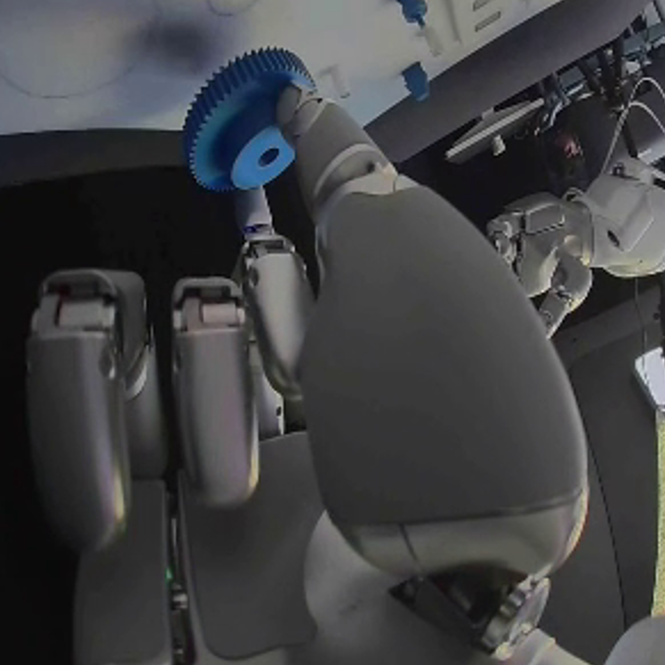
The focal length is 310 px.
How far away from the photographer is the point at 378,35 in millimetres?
159

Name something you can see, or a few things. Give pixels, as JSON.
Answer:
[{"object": "board", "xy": [69, 21]}, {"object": "gear", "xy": [245, 117]}]

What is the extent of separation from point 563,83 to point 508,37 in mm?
1216

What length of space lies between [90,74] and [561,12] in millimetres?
422

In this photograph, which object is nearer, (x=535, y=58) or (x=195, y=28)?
(x=195, y=28)

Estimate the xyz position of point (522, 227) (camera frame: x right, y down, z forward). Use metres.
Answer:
(0.203, -0.081, 0.283)

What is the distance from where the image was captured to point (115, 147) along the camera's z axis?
0.451 ft

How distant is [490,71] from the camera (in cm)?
31.8

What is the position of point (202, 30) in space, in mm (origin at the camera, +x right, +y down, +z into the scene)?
(-58, -100, 97)

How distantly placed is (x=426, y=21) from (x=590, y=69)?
0.790m

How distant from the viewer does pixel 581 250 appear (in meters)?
0.262

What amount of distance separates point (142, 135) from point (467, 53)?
30.2 cm

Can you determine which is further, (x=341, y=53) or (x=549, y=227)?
(x=549, y=227)

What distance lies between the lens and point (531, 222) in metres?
0.277

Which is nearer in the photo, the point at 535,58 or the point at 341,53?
the point at 341,53

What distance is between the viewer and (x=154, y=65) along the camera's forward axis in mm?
102

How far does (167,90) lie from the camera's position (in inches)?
4.84

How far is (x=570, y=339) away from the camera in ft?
7.759
